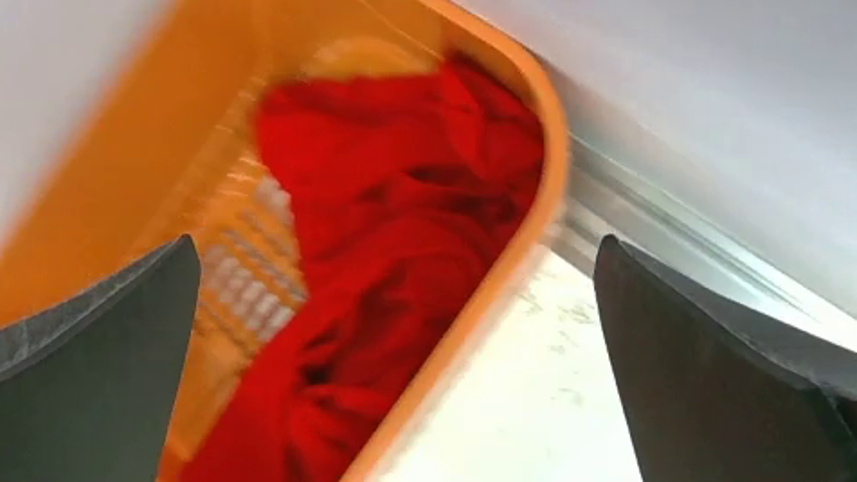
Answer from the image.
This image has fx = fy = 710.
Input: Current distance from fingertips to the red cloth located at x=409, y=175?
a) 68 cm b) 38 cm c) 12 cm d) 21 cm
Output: b) 38 cm
